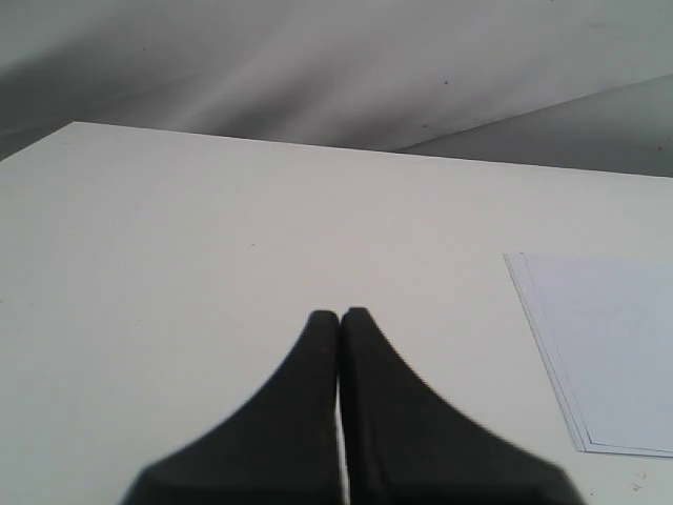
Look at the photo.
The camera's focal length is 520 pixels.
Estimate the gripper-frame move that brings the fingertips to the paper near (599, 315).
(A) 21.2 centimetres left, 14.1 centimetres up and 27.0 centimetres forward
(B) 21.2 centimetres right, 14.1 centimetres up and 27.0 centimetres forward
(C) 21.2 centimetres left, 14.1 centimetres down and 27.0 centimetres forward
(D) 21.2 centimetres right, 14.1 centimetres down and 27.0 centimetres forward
D
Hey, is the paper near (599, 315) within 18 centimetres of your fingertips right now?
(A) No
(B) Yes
A
